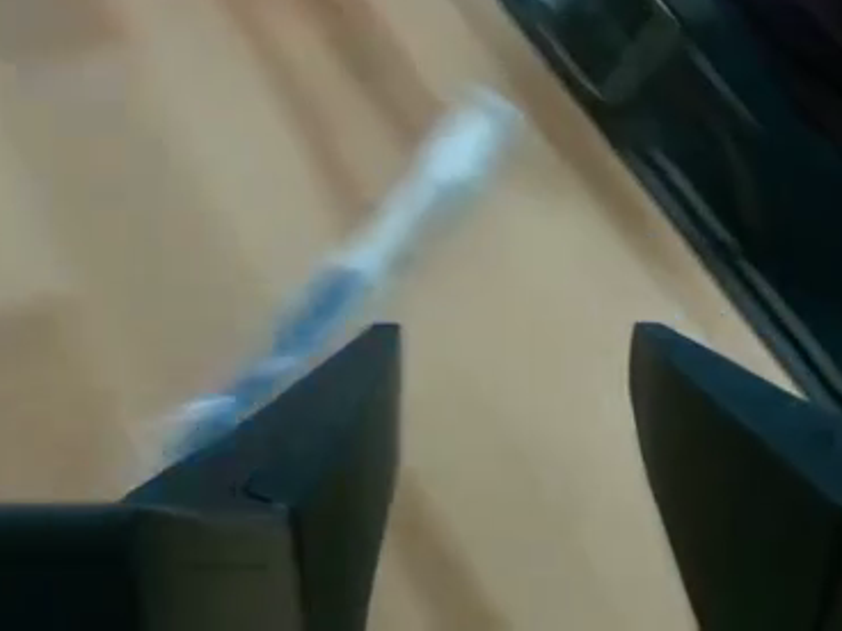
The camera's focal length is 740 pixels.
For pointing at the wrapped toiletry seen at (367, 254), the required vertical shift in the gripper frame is down.
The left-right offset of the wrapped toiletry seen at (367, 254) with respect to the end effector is 3.7 centimeters to the left.
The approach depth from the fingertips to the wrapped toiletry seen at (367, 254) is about 10.0 centimeters.
